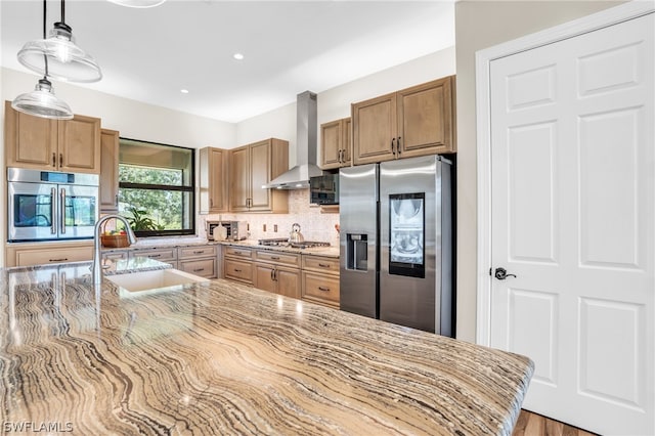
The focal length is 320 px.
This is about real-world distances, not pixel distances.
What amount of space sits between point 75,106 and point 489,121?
15.0 feet

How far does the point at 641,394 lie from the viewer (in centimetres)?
170

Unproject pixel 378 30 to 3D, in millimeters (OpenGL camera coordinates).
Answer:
(444, 1647, -2818)

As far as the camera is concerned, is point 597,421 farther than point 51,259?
No

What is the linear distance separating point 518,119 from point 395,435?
2.14 meters

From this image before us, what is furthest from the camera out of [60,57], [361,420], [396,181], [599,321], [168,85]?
[168,85]

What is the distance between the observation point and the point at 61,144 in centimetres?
343

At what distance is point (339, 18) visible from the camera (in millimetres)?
2666

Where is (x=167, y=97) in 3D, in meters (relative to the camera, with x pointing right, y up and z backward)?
(-2.19, 1.65, -4.40)

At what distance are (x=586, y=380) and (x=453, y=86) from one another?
6.91ft

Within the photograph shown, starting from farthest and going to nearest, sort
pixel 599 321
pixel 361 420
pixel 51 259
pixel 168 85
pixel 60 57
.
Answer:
pixel 168 85, pixel 51 259, pixel 599 321, pixel 60 57, pixel 361 420

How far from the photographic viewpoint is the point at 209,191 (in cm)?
493

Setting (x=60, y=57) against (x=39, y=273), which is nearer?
(x=60, y=57)

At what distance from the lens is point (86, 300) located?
138 cm

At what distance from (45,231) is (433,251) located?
3.77 m

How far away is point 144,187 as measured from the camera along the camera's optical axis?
15.5 ft

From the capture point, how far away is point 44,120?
10.9 ft

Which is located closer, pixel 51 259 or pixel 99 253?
pixel 99 253

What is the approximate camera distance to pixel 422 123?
2.62 metres

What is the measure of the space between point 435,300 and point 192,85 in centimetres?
373

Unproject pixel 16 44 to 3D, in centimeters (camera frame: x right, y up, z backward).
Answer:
(-294, 164, -304)

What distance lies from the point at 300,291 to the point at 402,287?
1388 mm

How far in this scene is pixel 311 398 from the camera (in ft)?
2.09
